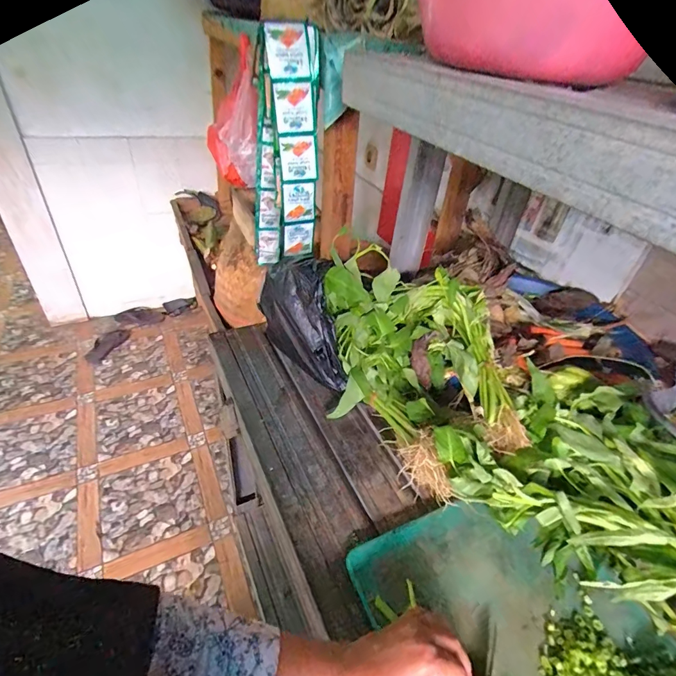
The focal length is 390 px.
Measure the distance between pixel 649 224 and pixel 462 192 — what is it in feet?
2.658

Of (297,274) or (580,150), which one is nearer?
(580,150)

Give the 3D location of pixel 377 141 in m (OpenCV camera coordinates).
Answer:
(0.141, -0.704, 1.412)

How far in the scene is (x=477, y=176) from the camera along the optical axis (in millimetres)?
1009

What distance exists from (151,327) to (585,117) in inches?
85.09

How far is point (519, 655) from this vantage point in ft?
1.343

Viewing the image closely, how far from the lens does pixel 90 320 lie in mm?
2066

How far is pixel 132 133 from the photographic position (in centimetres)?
167.5

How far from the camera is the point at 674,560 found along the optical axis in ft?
1.500

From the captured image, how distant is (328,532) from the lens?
0.501 meters

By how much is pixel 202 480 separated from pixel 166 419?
36.2cm

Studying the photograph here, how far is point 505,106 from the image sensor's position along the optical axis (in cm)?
37.5

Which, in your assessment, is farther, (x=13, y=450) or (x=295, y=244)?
(x=13, y=450)

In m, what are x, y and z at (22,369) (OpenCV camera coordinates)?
(-1.457, 0.144, 1.823)

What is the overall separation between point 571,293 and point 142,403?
5.484 ft

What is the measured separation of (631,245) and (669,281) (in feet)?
0.337

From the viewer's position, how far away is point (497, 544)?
497mm

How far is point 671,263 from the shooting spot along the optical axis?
780mm

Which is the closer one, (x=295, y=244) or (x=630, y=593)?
(x=630, y=593)

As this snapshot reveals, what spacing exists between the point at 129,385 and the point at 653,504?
1876 millimetres

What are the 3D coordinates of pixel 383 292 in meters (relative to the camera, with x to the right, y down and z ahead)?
(0.074, -0.074, 0.646)

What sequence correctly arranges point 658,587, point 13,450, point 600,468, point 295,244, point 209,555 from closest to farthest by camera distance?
1. point 658,587
2. point 600,468
3. point 295,244
4. point 209,555
5. point 13,450

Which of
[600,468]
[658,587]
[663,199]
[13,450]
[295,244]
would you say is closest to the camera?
[663,199]
